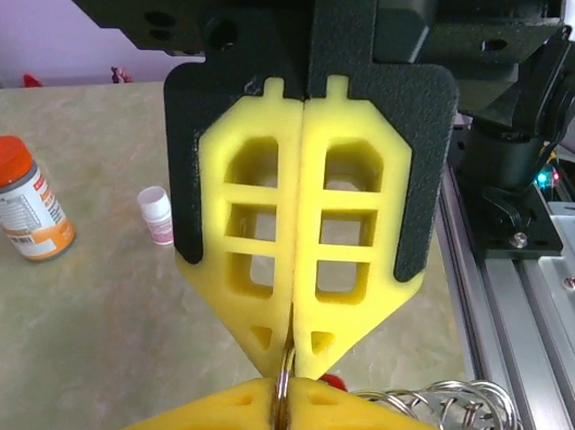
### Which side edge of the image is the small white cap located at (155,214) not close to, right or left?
Right.

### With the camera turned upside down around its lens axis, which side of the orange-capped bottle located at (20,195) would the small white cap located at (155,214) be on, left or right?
Left.

